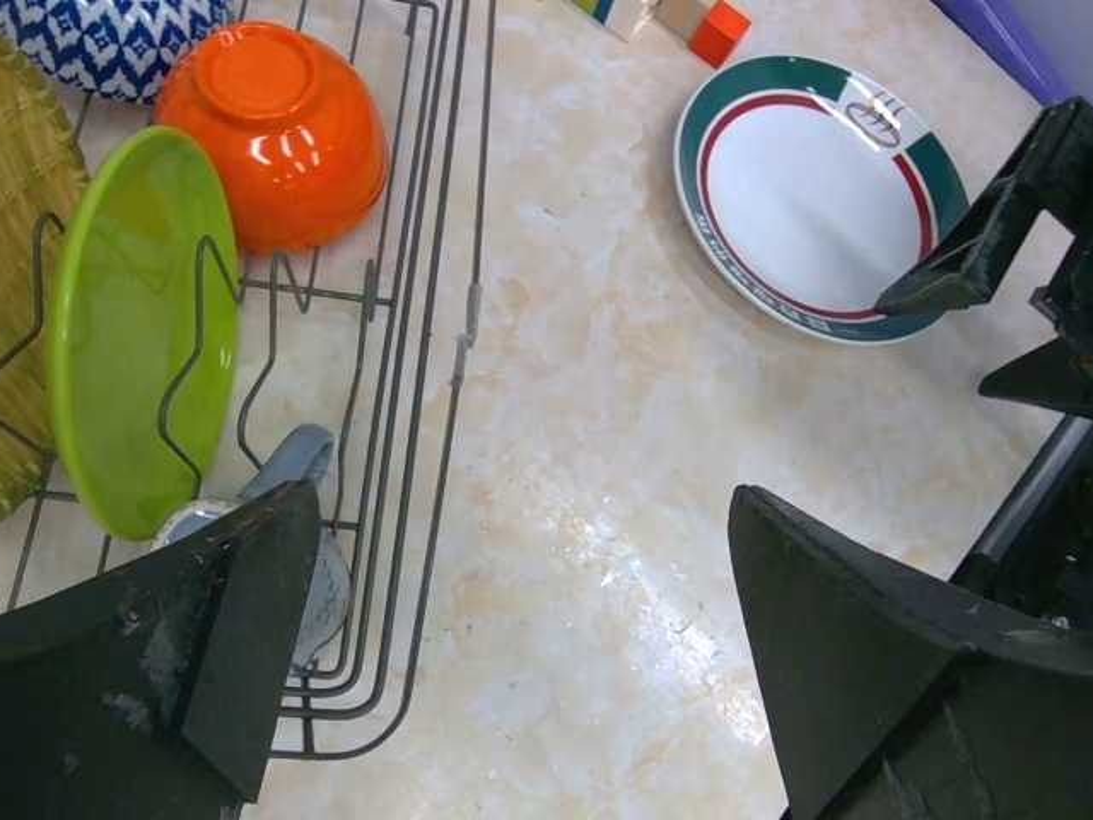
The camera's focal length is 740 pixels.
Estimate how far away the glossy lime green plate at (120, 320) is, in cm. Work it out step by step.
Physical span ≈ 13.9 cm
Opposite edges: (143, 130), (143, 538)
Span in pixels = 538 - 130 = 408 px
Depth = focal length × physical span / span in pixels = 740 × 13.9 / 408 = 25.2 cm
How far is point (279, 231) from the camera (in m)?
0.339
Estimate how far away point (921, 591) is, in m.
0.091
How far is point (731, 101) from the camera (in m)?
0.460
